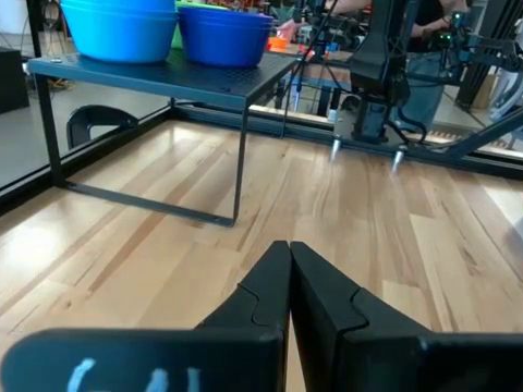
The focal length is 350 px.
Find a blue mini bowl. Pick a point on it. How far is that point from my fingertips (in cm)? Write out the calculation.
Where the fingertips would meet: pixel (294, 261), depth ≈ 11.0 cm
Blue mini bowl: pixel (118, 37), depth ≈ 35.3 cm
Forward = object depth - fingertip depth = 35.3 - 11.0 = 24.3 cm
Right of the fingertips ≈ -15.5 cm
Down from the fingertips ≈ -18.2 cm
Distance = √(forward² + right² + down²) = √(24.3² + (-15.5)² + (-18.2)²) = 34.1 cm
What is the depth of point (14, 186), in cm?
36.1
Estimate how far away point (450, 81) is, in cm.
152.8
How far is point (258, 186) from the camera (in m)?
0.46
